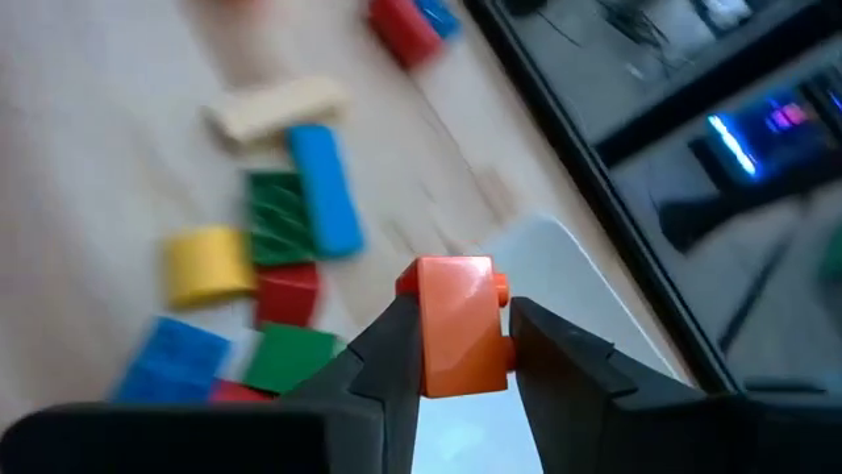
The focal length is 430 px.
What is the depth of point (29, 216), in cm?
18.1
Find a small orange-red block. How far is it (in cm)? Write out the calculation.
Location: (287, 283)
Opposite edges: (257, 295), (317, 295)
Size in pixels = 317 - 257 = 60 px
Actual size ≈ 2.8 cm
Distance from the camera = focal length · actual size / size in pixels = 430 · 2.8 / 60 = 20.1 cm
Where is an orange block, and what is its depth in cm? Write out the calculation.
Location: (457, 285)
Opposite edges: (451, 257), (457, 395)
Size in pixels = √((457 - 451)² + (395 - 257)²) = 138 px
Actual size ≈ 3.1 cm
Distance from the camera = focal length · actual size / size in pixels = 430 · 3.1 / 138 = 9.7 cm
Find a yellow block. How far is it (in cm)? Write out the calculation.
Location: (208, 270)
Opposite edges: (196, 231), (214, 301)
Size in pixels = √((214 - 196)² + (301 - 231)²) = 72 px
Actual size ≈ 3.3 cm
Distance from the camera = focal length · actual size / size in pixels = 430 · 3.3 / 72 = 19.7 cm
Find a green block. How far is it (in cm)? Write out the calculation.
Location: (279, 223)
Opposite edges: (250, 220), (306, 213)
Size in pixels = √((306 - 250)² + (220 - 213)²) = 56 px
Actual size ≈ 2.7 cm
Distance from the camera = focal length · actual size / size in pixels = 430 · 2.7 / 56 = 20.7 cm
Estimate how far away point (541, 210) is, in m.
0.331
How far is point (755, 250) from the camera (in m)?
2.369
